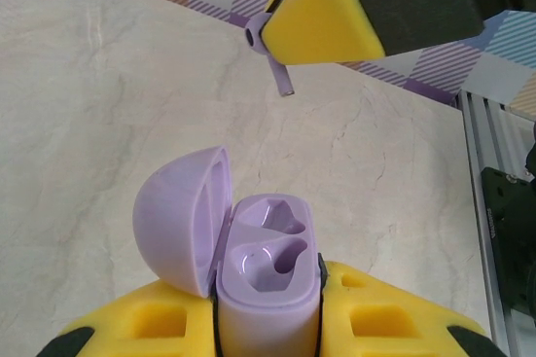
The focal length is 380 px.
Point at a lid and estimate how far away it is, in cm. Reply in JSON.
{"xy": [182, 204], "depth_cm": 7.0}
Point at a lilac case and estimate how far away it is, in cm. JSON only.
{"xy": [256, 247], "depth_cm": 8.1}
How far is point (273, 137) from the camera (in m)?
0.459
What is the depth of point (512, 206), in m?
0.411
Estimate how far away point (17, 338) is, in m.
0.248
